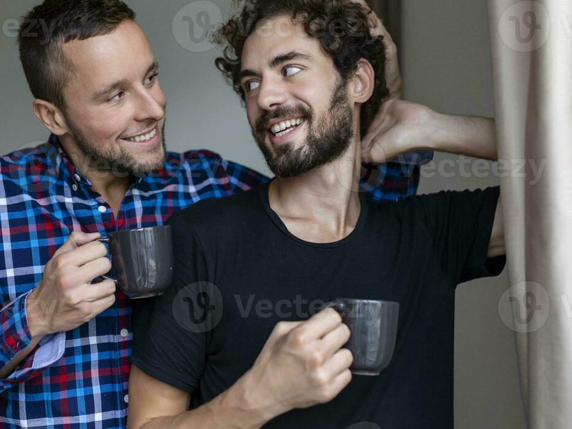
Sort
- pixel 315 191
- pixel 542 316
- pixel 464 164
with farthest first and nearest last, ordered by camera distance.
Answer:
1. pixel 464 164
2. pixel 315 191
3. pixel 542 316

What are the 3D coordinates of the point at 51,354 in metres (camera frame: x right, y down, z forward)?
(-0.43, 0.26, 1.52)

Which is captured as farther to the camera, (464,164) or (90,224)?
(464,164)

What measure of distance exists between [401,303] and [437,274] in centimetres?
11

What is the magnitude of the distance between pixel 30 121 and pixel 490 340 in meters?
2.95

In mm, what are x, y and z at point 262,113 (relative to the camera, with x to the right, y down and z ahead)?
(-44, -195, 1599)

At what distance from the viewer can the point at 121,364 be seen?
5.30 feet

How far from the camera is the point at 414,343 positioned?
1.52m

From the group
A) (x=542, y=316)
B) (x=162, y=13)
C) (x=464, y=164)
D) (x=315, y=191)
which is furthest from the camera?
(x=162, y=13)

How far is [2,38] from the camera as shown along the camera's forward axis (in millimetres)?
4610

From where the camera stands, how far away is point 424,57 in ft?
11.2

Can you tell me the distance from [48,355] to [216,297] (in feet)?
1.11

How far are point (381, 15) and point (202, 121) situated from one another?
1.32m

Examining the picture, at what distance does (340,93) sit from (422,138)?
0.20 m

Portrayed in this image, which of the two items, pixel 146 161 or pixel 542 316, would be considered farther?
pixel 146 161

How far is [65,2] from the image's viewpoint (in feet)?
5.68

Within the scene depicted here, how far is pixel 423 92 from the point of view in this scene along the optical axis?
11.4 feet

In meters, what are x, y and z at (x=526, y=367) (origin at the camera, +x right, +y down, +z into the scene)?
(0.36, 0.23, 1.27)

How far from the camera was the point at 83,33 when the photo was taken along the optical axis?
1.71m

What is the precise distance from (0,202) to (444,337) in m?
0.90

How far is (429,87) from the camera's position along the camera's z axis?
3363mm

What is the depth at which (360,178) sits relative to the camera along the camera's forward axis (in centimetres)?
189
